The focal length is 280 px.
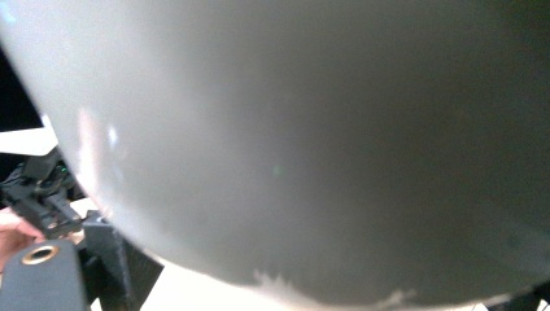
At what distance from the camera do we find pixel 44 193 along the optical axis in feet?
1.028

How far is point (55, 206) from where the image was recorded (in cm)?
30.8

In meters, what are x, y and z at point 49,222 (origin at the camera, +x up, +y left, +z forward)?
(-0.070, 0.235, 0.293)

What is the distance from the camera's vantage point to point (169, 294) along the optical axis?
33.4cm

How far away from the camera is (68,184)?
1.140 ft

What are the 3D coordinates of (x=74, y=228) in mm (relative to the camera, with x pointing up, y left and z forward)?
(-79, 215, 301)

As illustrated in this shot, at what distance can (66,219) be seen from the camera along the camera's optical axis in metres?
0.304

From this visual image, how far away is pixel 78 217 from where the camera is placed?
30.6 centimetres

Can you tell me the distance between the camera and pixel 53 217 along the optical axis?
0.301 meters

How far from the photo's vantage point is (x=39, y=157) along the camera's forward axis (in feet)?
1.023

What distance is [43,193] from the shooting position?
0.312m

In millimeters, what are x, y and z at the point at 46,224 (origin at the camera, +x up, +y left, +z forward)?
(-72, 237, 290)
